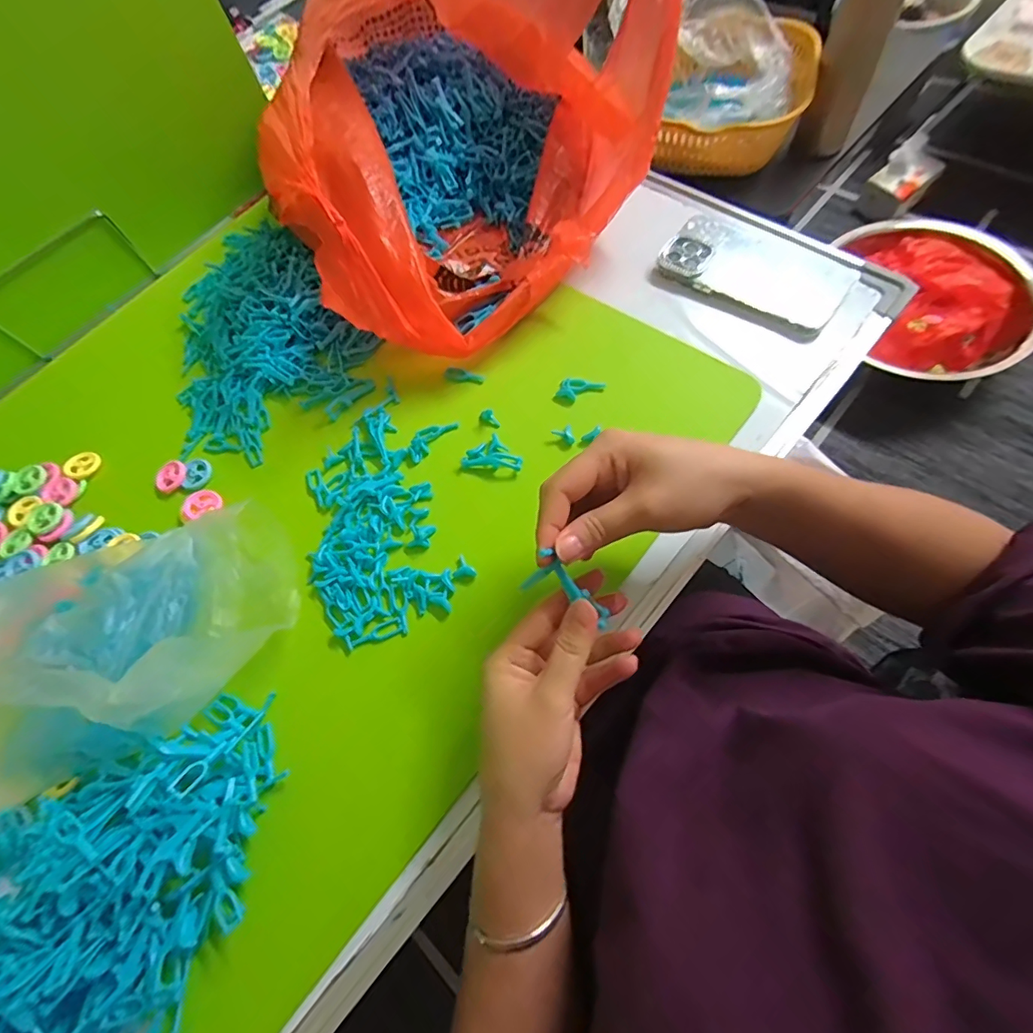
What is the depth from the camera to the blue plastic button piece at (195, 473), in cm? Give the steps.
Edges: (197, 458), (197, 490)
Physical size across the line of sight ≈ 2.9 cm
Size in the image = 490 - 458 = 32 px
Focal length ≈ 500 px
Depth = focal length × physical size / size in the image = 500 × 2.9 / 32 = 45.3 cm
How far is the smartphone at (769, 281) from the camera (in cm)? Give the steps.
Edges: (669, 239), (841, 304)
Physical size across the line of sight ≈ 17.1 cm
Size in the image = √((841 - 669)² + (304 - 239)²) = 184 px
Depth = focal length × physical size / size in the image = 500 × 17.1 / 184 = 46.5 cm
